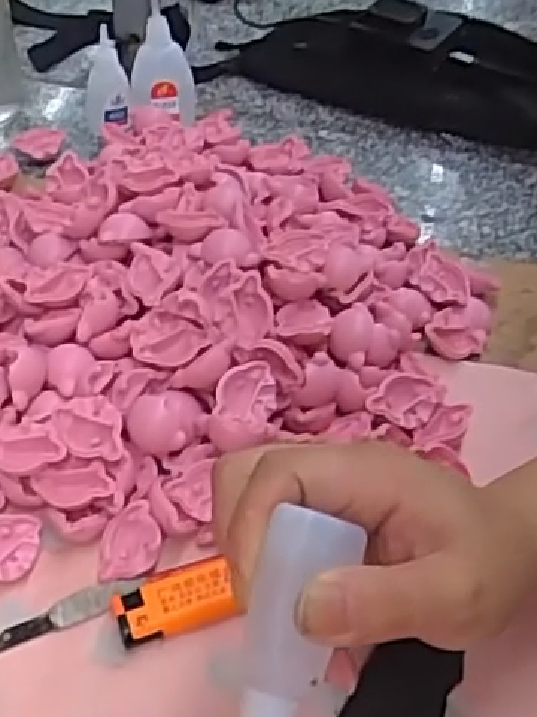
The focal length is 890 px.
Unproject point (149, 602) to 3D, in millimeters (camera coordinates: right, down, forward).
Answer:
(-50, 102, 378)

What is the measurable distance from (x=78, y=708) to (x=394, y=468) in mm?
175

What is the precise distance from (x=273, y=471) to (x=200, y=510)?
147mm

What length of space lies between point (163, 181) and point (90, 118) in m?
0.16

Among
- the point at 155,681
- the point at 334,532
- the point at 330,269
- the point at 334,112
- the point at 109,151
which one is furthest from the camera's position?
the point at 334,112

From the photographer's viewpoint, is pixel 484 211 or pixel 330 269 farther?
pixel 484 211

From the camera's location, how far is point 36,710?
1.168 ft

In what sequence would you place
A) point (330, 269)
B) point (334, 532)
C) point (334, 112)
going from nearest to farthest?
1. point (334, 532)
2. point (330, 269)
3. point (334, 112)

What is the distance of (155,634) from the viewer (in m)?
0.38

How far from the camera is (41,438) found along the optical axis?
1.311ft

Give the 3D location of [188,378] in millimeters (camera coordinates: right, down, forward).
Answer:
(-38, 10, 427)

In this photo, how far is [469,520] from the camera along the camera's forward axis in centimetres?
27.6

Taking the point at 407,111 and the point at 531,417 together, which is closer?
the point at 531,417

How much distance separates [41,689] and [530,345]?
31.2 cm

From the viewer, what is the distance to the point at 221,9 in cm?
76.2

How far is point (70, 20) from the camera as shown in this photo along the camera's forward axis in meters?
0.73

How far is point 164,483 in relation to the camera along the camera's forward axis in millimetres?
411

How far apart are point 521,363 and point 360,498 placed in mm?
258

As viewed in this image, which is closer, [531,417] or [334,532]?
[334,532]

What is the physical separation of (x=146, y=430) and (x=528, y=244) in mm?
295

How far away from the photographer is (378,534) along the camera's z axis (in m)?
0.28

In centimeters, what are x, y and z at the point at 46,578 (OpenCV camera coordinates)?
(-9.7, 9.7, 39.6)

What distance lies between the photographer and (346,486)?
26.8 centimetres
